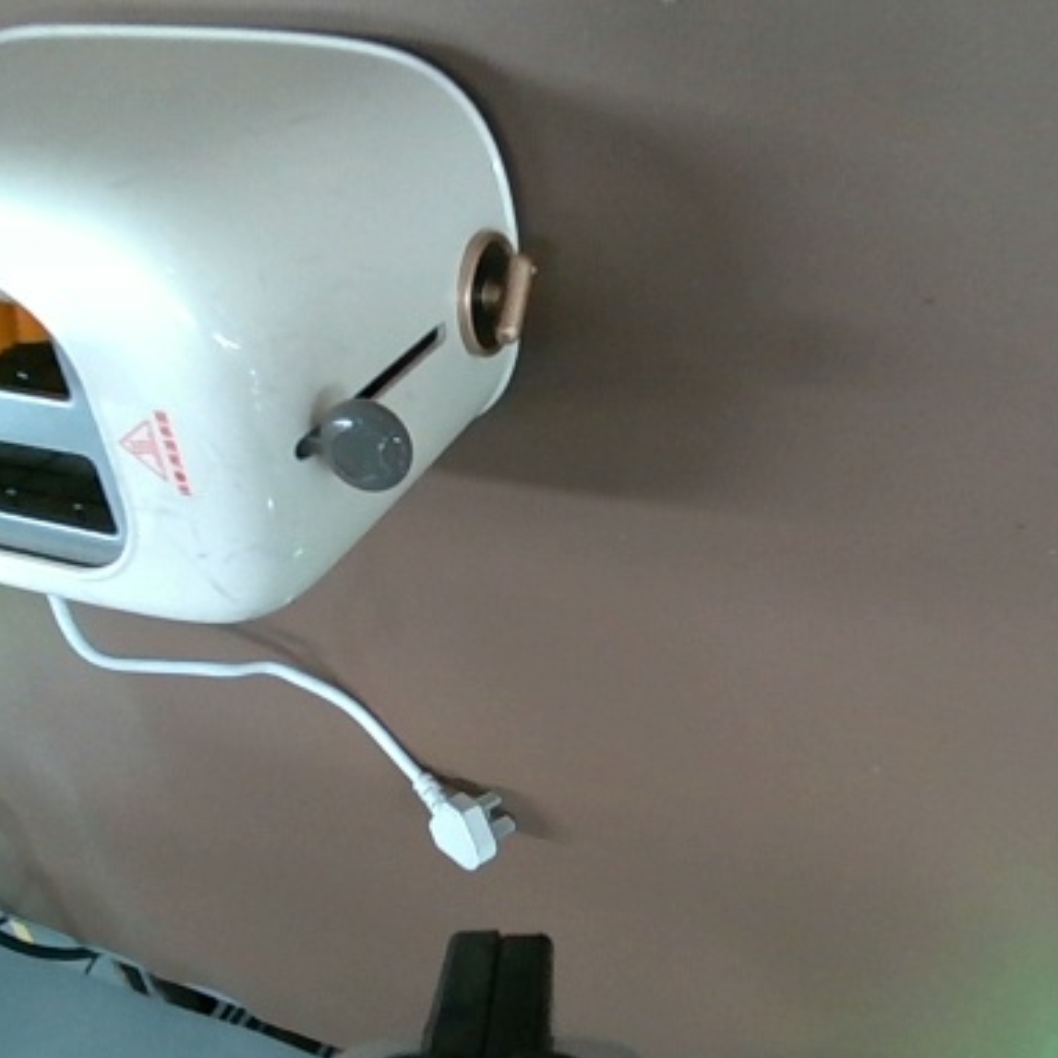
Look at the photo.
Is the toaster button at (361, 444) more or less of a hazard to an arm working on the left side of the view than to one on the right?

more

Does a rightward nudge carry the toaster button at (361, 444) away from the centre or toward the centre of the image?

toward the centre

